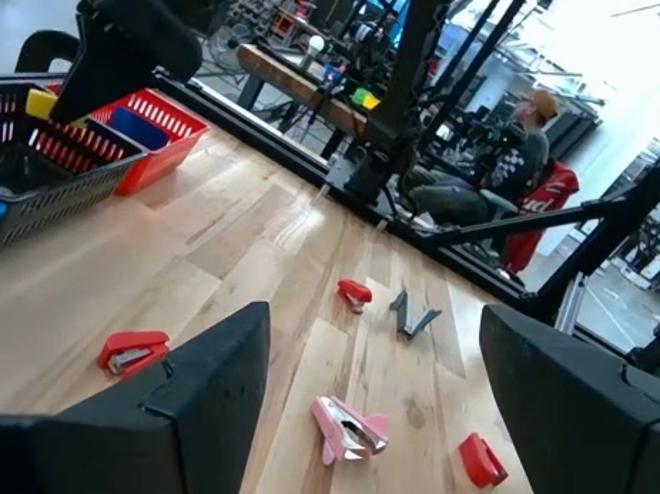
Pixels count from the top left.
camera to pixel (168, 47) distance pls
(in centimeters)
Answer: 27.8 cm.
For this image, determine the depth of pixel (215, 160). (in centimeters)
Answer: 62.7 cm.
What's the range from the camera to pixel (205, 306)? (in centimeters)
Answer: 36.3 cm.
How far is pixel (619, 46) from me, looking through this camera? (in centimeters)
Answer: 361.0 cm.
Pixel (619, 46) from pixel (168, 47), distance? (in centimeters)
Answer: 435.5 cm.
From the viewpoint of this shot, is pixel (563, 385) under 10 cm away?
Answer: Yes.
